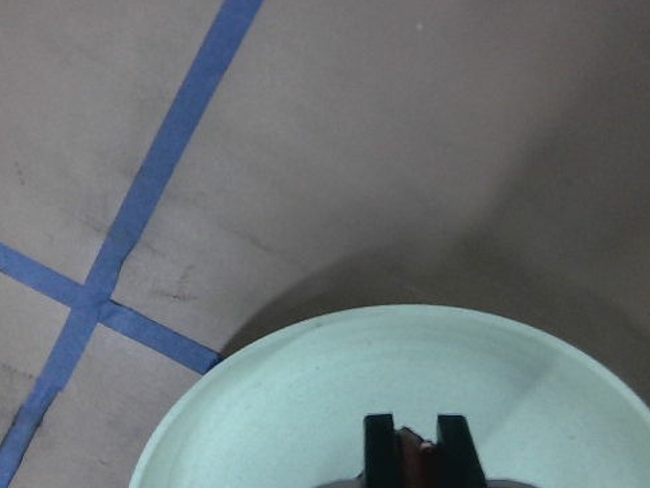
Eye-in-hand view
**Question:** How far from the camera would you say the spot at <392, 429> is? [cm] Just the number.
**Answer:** 14.9

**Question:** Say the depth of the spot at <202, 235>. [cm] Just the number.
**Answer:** 21.7

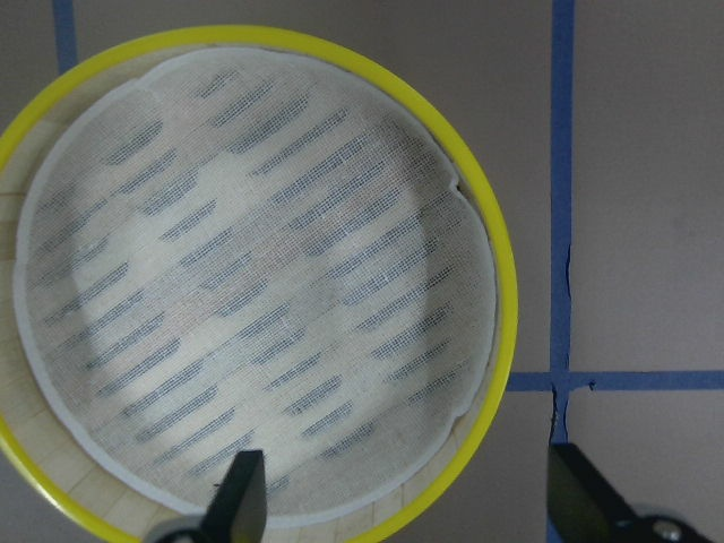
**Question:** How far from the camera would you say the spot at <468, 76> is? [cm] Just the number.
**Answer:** 24.5

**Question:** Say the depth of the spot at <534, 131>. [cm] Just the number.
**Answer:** 24.7

